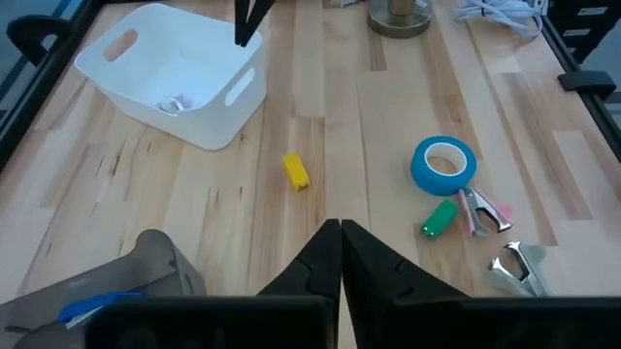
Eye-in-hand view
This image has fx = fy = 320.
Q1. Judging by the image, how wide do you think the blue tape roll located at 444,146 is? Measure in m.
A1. Something like 0.061m.

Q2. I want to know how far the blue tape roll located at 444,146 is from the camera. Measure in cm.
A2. Somewhere near 33.6cm.

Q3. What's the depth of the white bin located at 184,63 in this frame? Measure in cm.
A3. The white bin located at 184,63 sits about 46.3cm away.

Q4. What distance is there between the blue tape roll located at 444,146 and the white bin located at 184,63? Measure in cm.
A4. About 38.0cm.

